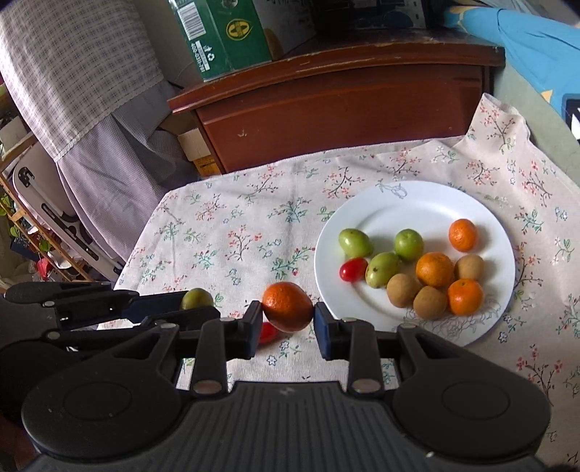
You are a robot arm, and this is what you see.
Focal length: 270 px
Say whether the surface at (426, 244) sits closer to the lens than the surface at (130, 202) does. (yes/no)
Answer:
yes
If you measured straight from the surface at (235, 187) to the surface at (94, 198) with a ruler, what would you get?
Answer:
~43.1 cm
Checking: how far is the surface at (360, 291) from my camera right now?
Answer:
~24.0 cm
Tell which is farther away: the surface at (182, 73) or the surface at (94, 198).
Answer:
the surface at (182, 73)
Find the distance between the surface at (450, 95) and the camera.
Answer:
~28.2 cm
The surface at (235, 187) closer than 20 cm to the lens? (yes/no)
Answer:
no
